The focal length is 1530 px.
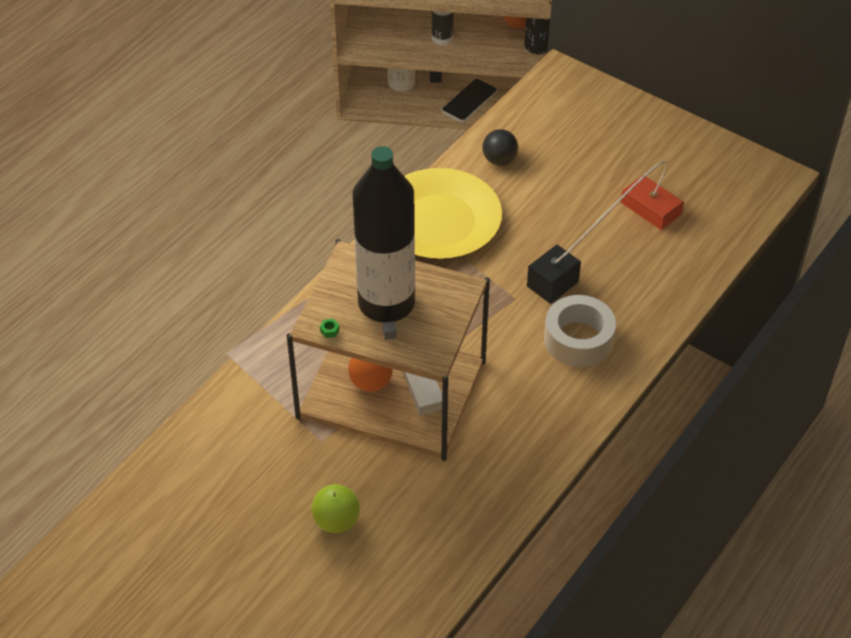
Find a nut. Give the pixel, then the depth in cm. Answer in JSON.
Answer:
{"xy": [327, 324], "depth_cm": 230.0}

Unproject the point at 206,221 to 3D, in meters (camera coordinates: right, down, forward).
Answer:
(-0.517, -0.231, 3.604)

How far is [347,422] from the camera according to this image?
243.3 cm

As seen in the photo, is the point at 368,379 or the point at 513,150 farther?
the point at 513,150

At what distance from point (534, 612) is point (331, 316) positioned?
0.914 meters

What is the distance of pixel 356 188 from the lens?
2.150 meters

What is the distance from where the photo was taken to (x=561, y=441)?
7.958 ft

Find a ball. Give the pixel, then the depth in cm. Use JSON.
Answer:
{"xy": [500, 147], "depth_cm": 277.3}

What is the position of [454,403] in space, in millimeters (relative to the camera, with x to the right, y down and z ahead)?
(46, 136, 2457)

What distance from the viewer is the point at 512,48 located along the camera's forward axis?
12.169ft

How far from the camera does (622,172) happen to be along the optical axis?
281.2cm

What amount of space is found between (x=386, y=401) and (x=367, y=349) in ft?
0.665

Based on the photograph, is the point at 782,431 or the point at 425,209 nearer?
the point at 425,209

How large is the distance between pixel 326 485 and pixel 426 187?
0.656m

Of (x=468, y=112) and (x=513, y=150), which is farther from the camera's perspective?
(x=468, y=112)

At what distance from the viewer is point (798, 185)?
279.0 centimetres

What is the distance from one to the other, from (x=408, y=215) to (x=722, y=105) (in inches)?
36.92

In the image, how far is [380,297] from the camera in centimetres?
226.7

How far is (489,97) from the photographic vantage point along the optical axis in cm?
385.5
